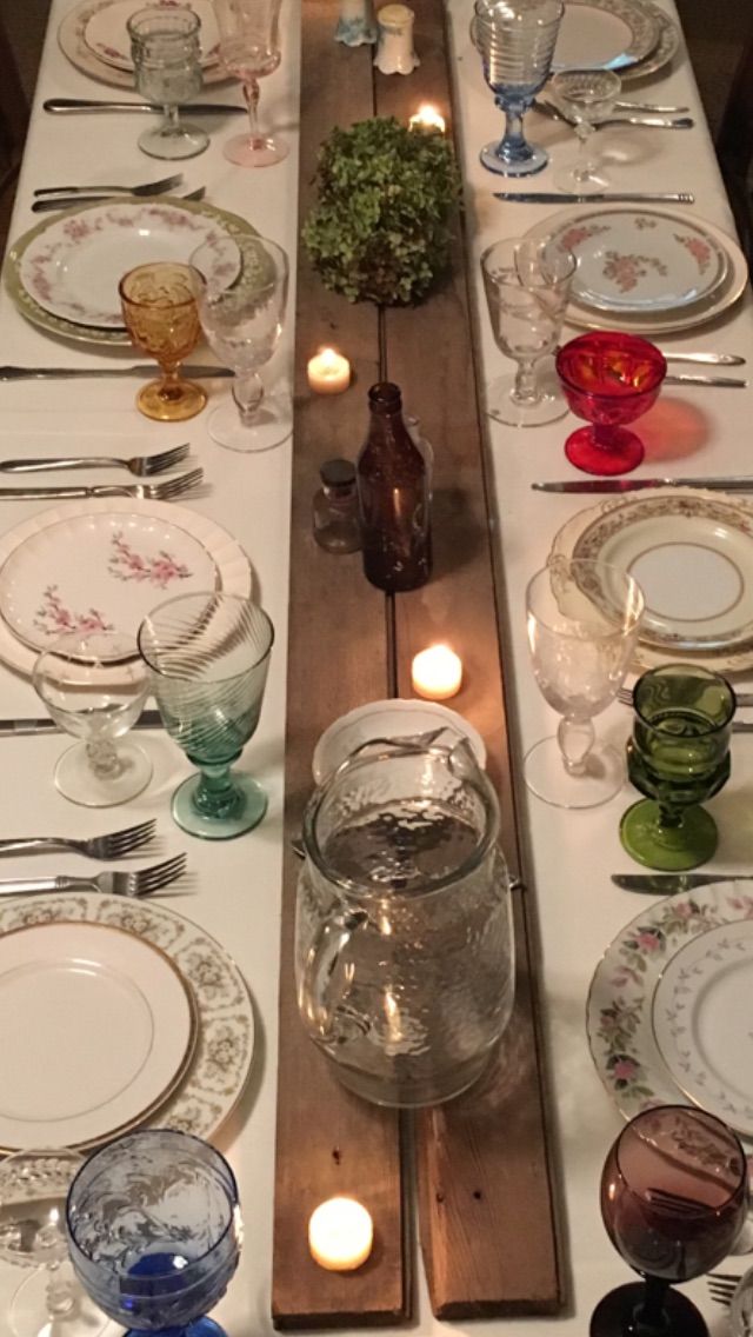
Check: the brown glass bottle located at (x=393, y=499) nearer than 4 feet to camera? no
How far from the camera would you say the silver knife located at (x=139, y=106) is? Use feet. 7.8 feet
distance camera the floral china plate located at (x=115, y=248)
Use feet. 7.2 feet
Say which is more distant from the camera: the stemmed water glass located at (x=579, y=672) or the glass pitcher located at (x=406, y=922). the stemmed water glass
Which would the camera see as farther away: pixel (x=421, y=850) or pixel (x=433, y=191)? pixel (x=433, y=191)
